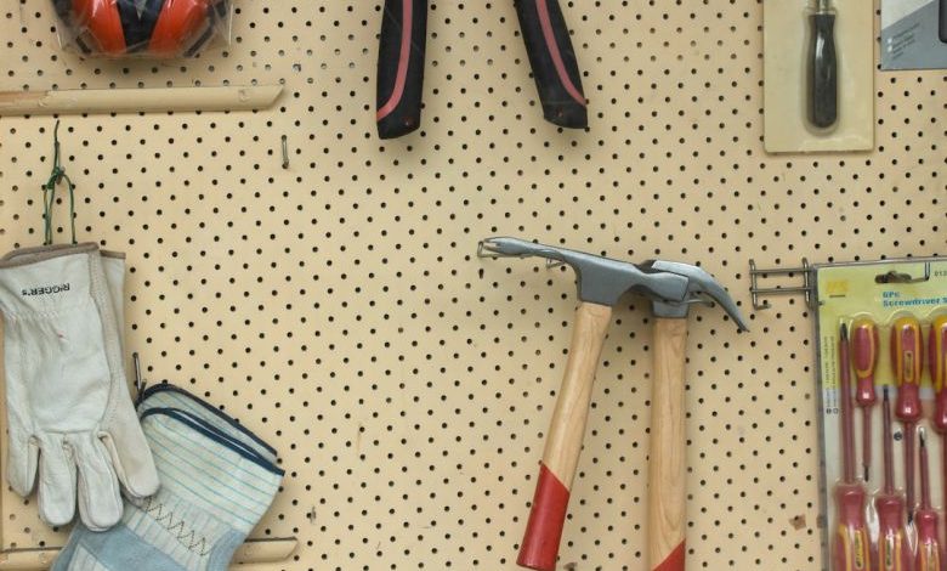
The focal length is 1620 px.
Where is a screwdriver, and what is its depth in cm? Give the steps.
Pixel: (908, 391)
Edge pixels: (906, 316), (911, 518)
Size in the image = √((911 - 906)² + (518 - 316)²) = 202 px
Physical size ≈ 18.9 cm
Depth = focal length · physical size / size in the image = 1620 · 18.9 / 202 = 151.6 cm
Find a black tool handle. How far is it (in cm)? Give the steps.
Pixel: (823, 71)
Edge pixels: (822, 11), (823, 128)
Size in the image = √((823 - 822)² + (128 - 11)²) = 117 px
Physical size ≈ 11.0 cm
Depth = focal length · physical size / size in the image = 1620 · 11.0 / 117 = 152.3 cm
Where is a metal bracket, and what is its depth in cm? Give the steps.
Pixel: (781, 288)
Edge pixels: (750, 288), (814, 281)
Size in the image = √((814 - 750)² + (288 - 281)²) = 64 px
Physical size ≈ 6.1 cm
Depth = focal length · physical size / size in the image = 1620 · 6.1 / 64 = 154.4 cm
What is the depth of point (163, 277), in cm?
151.1
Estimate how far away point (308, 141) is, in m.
1.514
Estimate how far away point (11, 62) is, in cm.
148.6
